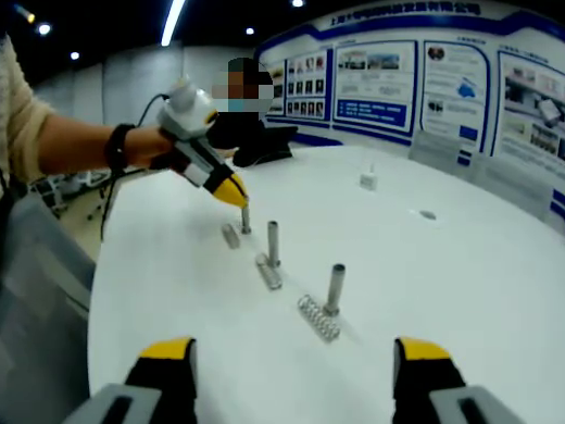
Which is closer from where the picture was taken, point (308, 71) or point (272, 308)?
point (272, 308)

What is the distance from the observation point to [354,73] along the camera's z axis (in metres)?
2.283

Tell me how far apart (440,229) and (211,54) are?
514.6 centimetres

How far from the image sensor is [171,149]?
27.0 cm

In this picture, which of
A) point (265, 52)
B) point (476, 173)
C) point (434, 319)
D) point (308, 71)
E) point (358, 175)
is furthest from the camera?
point (265, 52)

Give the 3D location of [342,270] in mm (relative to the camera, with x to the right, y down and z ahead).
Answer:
(51, 49, 186)

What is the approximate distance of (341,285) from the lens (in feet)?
0.619

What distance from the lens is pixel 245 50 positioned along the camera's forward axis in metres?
4.117

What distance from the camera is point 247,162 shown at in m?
0.714

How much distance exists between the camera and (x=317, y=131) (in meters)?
3.144

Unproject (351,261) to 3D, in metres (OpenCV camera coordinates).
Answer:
(0.089, 0.063, 0.281)

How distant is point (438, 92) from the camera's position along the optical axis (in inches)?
60.17

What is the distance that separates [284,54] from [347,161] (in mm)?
3611

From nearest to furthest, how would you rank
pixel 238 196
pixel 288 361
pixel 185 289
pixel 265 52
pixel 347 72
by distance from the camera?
1. pixel 288 361
2. pixel 185 289
3. pixel 238 196
4. pixel 347 72
5. pixel 265 52

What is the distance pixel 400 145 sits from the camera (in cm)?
209.3

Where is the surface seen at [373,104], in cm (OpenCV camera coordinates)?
(98.7, -122.4, 222.3)

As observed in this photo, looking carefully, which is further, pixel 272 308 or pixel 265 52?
pixel 265 52

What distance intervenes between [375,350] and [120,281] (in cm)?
31.0

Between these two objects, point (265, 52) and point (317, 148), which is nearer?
point (317, 148)

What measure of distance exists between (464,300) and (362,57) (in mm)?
2806

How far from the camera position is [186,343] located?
0.078 m

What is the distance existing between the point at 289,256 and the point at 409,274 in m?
0.159

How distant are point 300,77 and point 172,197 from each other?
3.390 m
